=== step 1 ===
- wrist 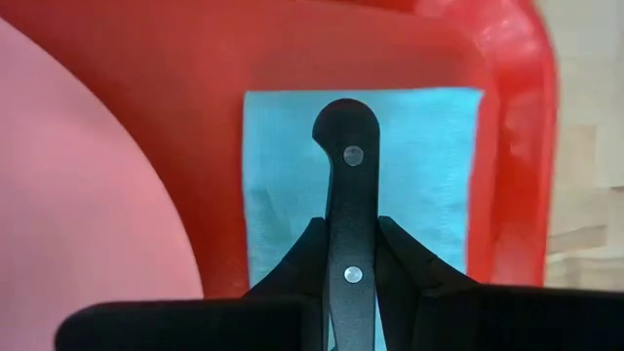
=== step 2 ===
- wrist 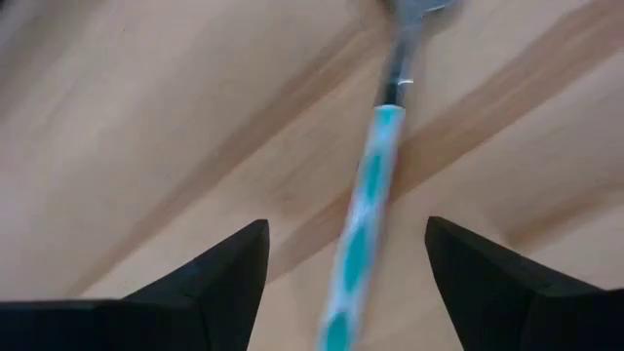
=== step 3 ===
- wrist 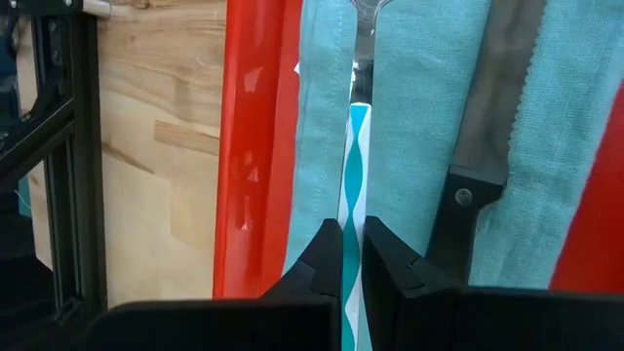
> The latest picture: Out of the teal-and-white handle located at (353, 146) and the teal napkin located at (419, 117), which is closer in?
The teal-and-white handle is closer.
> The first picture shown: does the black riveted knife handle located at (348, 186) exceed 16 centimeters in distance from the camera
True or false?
false
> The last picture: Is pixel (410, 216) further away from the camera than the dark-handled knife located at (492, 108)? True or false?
true
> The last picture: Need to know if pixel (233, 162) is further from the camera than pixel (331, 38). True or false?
true
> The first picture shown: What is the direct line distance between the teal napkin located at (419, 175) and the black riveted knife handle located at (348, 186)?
Estimated: 7.3 centimeters.
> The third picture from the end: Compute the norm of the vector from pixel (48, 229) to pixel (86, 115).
That's roughly 4.5 centimeters.
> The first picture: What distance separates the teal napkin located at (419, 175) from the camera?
The depth is 15.3 centimeters.
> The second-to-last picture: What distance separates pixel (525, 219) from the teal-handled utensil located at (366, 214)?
Close to 5.8 centimeters.
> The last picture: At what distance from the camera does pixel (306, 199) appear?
It's about 16.1 centimeters away.
